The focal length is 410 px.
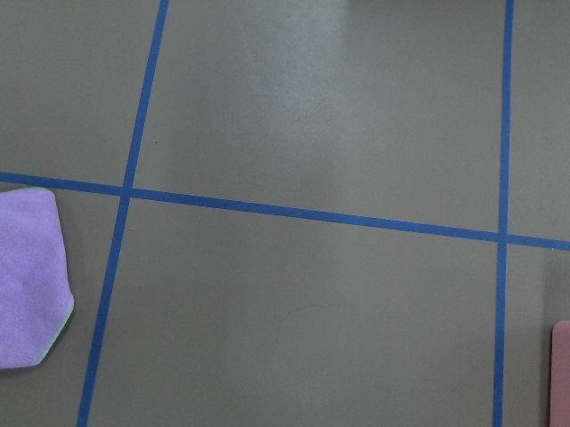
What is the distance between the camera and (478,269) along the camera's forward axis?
43.6 centimetres

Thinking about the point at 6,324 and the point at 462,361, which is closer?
the point at 6,324

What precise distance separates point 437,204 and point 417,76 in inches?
5.81

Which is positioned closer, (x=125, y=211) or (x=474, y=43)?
(x=125, y=211)

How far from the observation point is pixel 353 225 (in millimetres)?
435

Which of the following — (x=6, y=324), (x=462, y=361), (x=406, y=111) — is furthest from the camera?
(x=406, y=111)

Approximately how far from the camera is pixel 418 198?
444mm

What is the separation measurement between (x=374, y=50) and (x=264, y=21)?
0.425 ft

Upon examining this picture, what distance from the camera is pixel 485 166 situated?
455 millimetres

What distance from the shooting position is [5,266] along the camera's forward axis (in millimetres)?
380

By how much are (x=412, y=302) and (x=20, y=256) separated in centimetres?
38.5

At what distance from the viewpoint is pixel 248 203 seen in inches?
16.99

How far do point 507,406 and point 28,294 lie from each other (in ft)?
1.575

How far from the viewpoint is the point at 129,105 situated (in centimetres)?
44.0

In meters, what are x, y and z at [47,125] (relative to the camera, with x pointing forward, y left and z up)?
(0.431, 0.250, 0.091)

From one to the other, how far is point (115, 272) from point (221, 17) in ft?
0.989

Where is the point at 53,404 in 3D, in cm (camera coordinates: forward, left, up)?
(38.8, 22.0, -18.2)

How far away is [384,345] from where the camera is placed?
417 mm

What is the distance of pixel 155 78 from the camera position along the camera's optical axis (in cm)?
44.7

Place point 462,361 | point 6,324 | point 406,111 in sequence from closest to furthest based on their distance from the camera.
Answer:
point 6,324 → point 462,361 → point 406,111

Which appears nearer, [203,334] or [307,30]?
[203,334]

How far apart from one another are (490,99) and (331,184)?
8.29 inches

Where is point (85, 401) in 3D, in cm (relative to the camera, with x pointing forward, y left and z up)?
(39.0, 19.1, -18.0)
